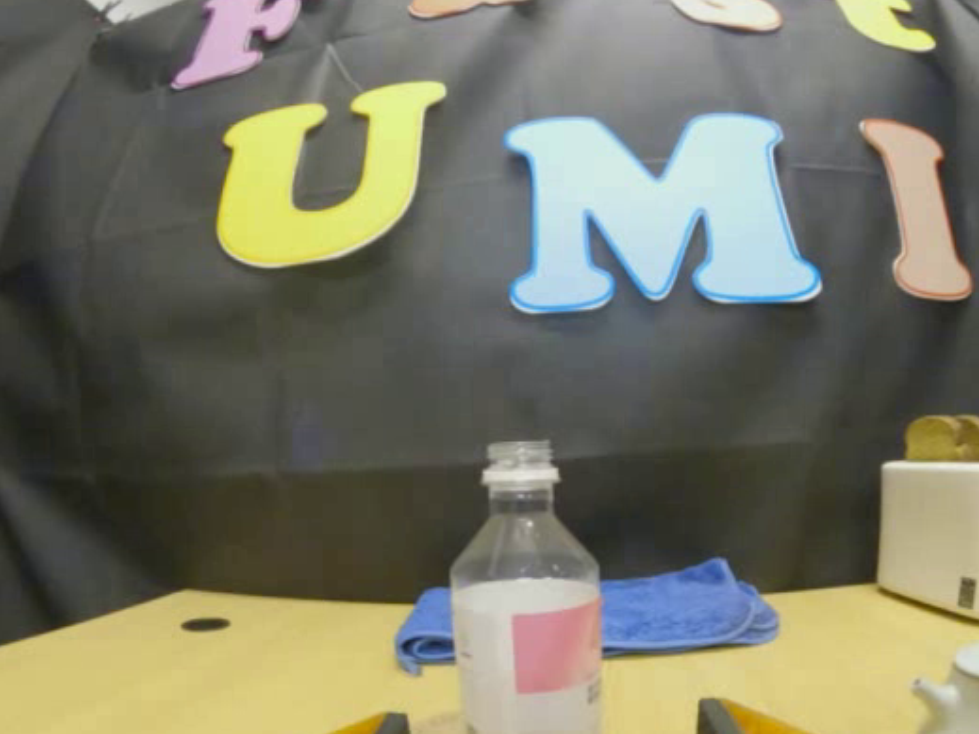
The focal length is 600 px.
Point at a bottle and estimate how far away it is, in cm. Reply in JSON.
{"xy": [521, 572], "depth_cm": 22.0}
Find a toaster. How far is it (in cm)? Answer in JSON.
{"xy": [974, 516], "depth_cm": 42.6}
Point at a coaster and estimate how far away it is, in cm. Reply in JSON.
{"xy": [436, 733], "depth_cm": 33.5}
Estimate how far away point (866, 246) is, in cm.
61.7
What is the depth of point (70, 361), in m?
0.693
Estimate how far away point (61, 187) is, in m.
0.697
